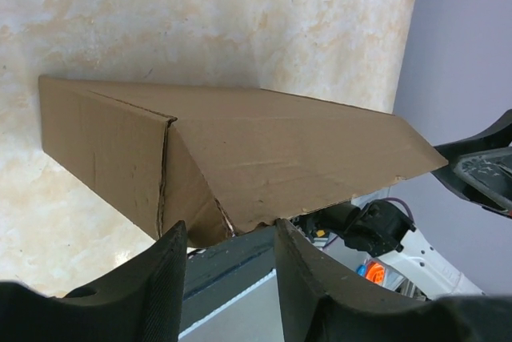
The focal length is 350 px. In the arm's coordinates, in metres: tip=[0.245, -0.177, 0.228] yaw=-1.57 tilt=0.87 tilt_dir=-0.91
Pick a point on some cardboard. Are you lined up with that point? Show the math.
Cardboard: at (226, 158)
Going straight down, the gripper lands at: (60, 136)
Error right in the image ≈ 0.008 m
Error up in the image ≈ 0.027 m (measured in the arm's xy plane; from this camera angle, the point appears below the landing spot)
Image right, in the arm's axes = (cos(yaw), sin(yaw)) = (cos(-1.57), sin(-1.57)) = (0.001, -1.000)
Image up, in the arm's axes = (-sin(yaw), cos(yaw)) = (1.000, 0.001)
Move = error right × image right + error up × image up = 0.008 × (0.001, -1.000) + 0.027 × (1.000, 0.001) = (0.027, -0.008) m
New position = tip + move = (0.245, -0.177) + (0.027, -0.008) = (0.272, -0.185) m
Distance to move = √(0.027² + (-0.008)²) = 0.028 m
Lined up (within 0.02 m)? 0.028 ≥ 0.02, so no
